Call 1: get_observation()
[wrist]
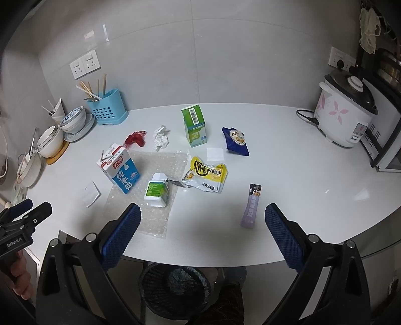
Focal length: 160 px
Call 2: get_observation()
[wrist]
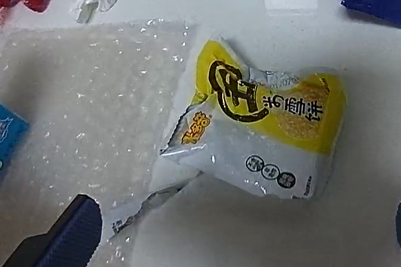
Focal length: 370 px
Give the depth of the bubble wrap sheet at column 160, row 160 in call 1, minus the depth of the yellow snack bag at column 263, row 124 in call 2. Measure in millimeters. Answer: 204 mm
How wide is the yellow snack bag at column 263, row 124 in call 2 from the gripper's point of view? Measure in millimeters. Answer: Approx. 69 mm
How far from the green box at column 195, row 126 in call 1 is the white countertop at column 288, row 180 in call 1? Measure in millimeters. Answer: Approx. 272 mm
